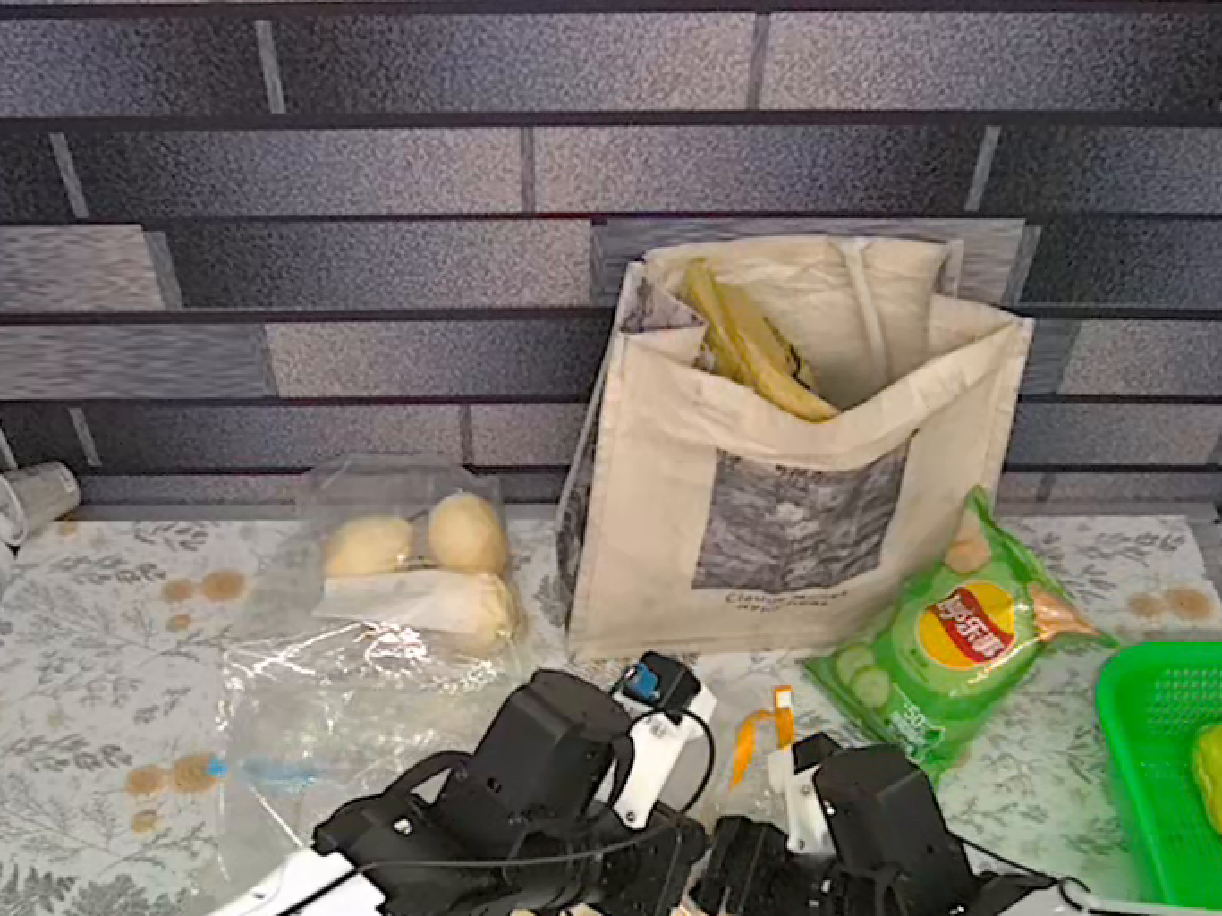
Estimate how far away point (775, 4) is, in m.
0.917
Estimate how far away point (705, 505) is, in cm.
99.6
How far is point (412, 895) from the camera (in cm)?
57.0
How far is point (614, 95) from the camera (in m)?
0.968
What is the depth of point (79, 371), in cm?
115.6
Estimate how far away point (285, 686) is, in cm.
106.8
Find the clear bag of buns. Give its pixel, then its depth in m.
(419, 553), 1.139 m
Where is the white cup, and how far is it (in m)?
(13, 500), 1.169 m
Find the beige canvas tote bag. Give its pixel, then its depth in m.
(775, 439), 0.902 m
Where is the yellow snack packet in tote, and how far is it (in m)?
(741, 342), 0.974 m
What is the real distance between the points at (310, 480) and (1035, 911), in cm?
79.6
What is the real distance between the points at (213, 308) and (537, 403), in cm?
29.3
